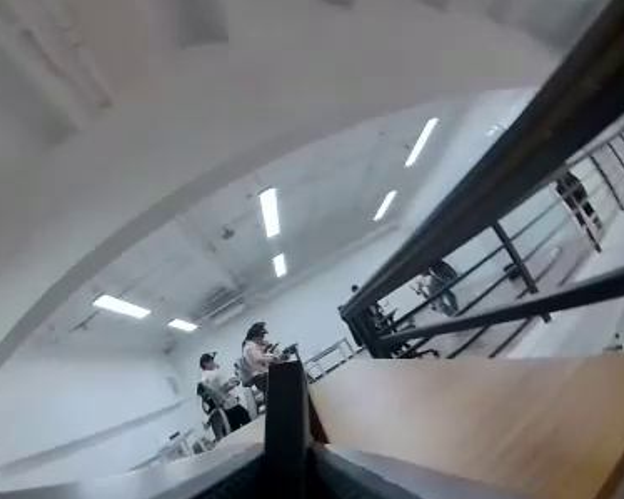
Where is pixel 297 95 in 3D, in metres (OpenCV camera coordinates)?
(-0.092, -1.219, 1.957)

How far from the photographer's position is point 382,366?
74.2cm

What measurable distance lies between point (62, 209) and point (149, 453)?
182.71 inches

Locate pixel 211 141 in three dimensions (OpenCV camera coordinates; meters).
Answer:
(-0.691, -0.799, 1.735)

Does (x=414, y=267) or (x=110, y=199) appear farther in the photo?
(x=110, y=199)

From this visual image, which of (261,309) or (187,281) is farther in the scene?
(261,309)

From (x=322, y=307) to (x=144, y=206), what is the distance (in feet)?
17.362

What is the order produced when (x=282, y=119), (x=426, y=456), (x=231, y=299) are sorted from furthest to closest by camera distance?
(x=231, y=299)
(x=282, y=119)
(x=426, y=456)

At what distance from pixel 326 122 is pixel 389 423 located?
2.021 m

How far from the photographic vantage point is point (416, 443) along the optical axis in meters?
0.251

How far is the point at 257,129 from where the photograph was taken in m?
1.795

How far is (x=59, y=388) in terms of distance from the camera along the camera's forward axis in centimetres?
234.1

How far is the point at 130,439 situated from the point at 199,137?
498.3 cm

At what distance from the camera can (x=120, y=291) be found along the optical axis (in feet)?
12.143

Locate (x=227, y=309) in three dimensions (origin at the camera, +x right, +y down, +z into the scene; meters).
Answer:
(-2.225, 1.524, 6.281)

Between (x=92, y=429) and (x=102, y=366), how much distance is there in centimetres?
140.2

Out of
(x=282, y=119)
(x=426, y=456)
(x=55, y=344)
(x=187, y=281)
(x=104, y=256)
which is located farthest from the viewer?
(x=187, y=281)

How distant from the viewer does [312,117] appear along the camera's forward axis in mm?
1877

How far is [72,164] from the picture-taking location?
1634 millimetres

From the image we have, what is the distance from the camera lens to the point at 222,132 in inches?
69.59

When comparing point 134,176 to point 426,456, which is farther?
point 134,176

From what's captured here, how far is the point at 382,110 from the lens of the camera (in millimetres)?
2147

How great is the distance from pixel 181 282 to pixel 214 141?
3942 mm
